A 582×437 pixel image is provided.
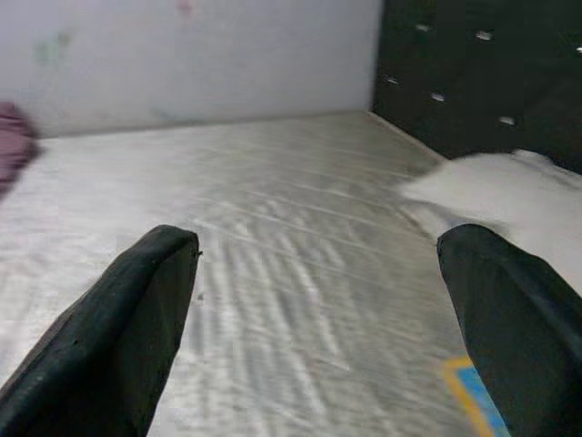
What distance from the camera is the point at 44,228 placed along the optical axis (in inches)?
31.04

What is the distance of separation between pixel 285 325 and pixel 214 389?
0.140 metres

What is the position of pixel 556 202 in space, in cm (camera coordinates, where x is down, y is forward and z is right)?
(-2.0, 58.1, 41.6)

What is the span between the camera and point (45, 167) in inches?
40.62

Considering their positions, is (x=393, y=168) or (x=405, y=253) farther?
(x=393, y=168)

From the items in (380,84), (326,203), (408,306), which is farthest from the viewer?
(380,84)

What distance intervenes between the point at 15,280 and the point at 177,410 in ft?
1.368

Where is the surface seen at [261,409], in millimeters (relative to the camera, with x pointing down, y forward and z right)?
(244, 463, -39)

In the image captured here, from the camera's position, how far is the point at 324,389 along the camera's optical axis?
1.596 ft

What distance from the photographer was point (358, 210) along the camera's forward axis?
2.800 feet

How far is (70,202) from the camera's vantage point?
2.864ft

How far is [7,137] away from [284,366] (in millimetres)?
1050

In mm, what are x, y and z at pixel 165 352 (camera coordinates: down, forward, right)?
(31, 82, -28)

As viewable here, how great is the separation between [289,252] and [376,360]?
0.270 meters

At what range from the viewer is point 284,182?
96.2 centimetres

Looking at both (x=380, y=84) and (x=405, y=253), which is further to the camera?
(x=380, y=84)

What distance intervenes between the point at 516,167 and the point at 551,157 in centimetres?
16.6

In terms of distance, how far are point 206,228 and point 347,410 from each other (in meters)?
0.463

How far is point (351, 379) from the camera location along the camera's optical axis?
1.634 feet

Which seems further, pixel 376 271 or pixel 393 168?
pixel 393 168

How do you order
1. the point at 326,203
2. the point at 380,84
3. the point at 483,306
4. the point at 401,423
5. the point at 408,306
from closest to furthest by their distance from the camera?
the point at 483,306 → the point at 401,423 → the point at 408,306 → the point at 326,203 → the point at 380,84

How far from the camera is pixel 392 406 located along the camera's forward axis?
46.8 cm

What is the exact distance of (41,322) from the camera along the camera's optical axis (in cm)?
57.6
